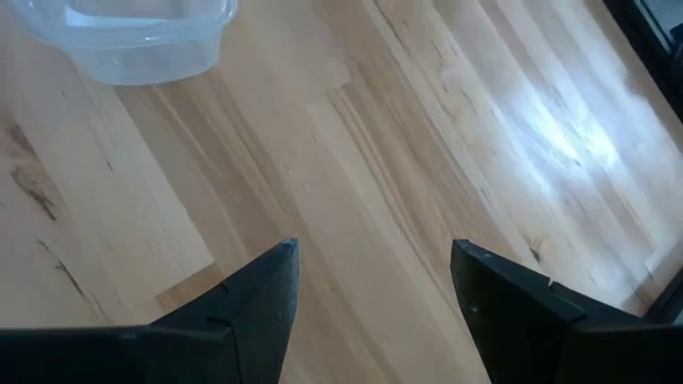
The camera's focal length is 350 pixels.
closest to lens, the spot at pixel (320, 106) or the spot at pixel (493, 78)	The spot at pixel (320, 106).
the spot at pixel (219, 141) depth (from camera)	7.6 inches.
camera depth of the spot at pixel (236, 137)	7.7 inches.
the spot at pixel (264, 196) distance to camera	7.6 inches.
depth reading for the spot at pixel (241, 83)	8.0 inches.
the spot at pixel (438, 331) depth value	8.3 inches.
